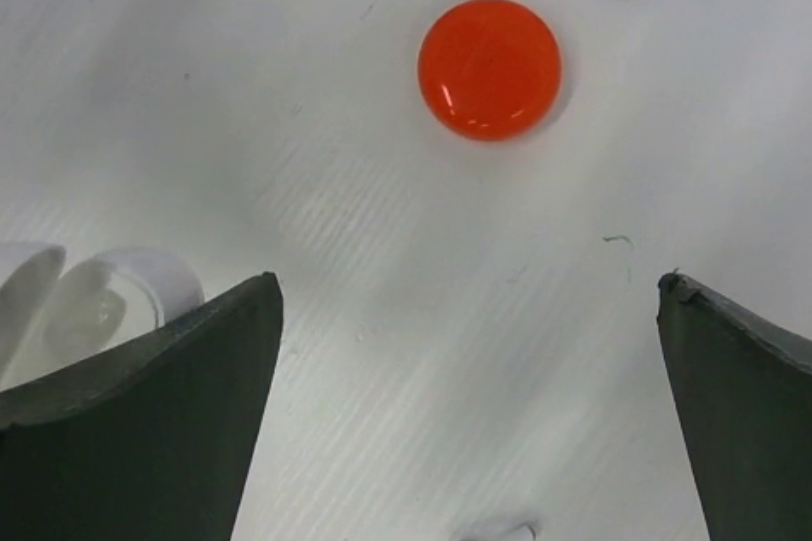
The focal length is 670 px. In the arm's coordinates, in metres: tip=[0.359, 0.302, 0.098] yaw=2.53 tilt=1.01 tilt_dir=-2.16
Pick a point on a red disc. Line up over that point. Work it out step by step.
Red disc: pixel (488, 57)
Spot straight below the gripper: (478, 288)
Error right in the picture ≈ 0.005 m
Error up in the picture ≈ 0.075 m
Picture right, in the arm's axes = (cos(yaw), sin(yaw)) = (cos(2.53), sin(2.53)) = (-0.819, 0.574)
Picture up, in the arm's axes = (-sin(yaw), cos(yaw)) = (-0.574, -0.819)
Move = error right × picture right + error up × picture up = 0.005 × (-0.819, 0.574) + 0.075 × (-0.574, -0.819) = (-0.047, -0.059) m
Target = tip + move = (0.359, 0.302) + (-0.047, -0.059) = (0.312, 0.243) m
Length of the move = √((-0.047)² + (-0.059)²) = 0.075 m
Lined up to begin with (within 0.02 m)? 0.075 ≥ 0.02, so no
